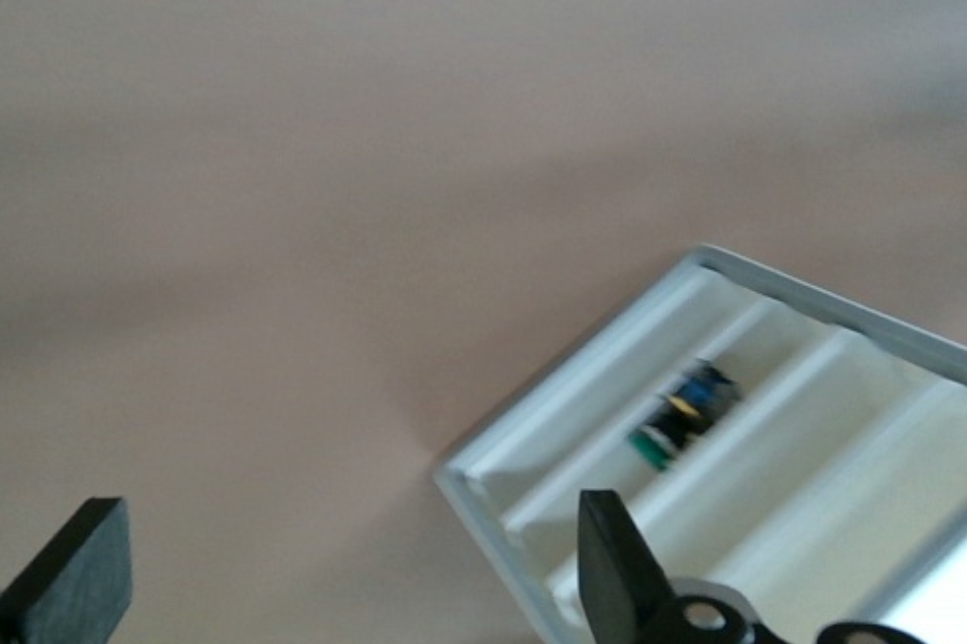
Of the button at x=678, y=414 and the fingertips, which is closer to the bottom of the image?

The fingertips.

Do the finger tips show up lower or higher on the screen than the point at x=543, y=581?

Higher.

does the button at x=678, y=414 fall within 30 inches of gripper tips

Yes.

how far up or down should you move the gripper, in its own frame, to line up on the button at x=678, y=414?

3.9 inches down.

